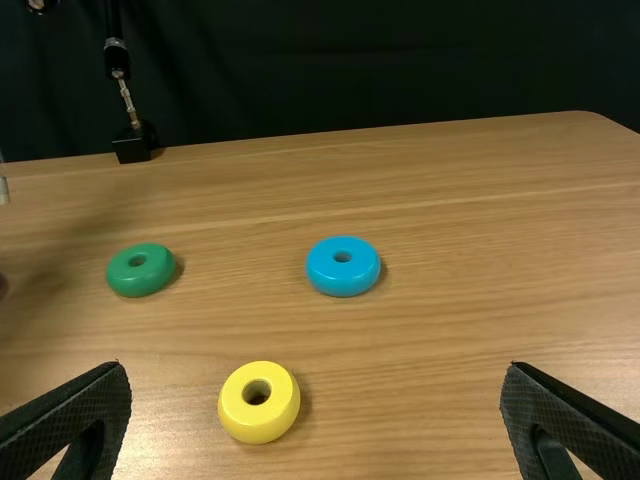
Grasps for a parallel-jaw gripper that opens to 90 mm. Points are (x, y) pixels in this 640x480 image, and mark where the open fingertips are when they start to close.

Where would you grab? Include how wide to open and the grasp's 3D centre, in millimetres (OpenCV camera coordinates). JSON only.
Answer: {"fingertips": [[98, 293], [186, 258]], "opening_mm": 79, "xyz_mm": [-153, 30, 349]}

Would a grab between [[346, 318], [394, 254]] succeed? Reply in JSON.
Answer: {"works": false, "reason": "slips"}

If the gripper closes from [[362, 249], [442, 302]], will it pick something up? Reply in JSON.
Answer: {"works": false, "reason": "finger_hits_object"}

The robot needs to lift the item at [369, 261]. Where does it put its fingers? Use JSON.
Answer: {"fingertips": [[295, 273], [392, 270]]}

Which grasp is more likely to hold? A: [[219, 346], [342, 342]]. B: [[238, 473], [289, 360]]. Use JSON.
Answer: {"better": "B", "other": "misses"}

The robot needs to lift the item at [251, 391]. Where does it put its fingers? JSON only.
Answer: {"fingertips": [[204, 430], [315, 389]]}

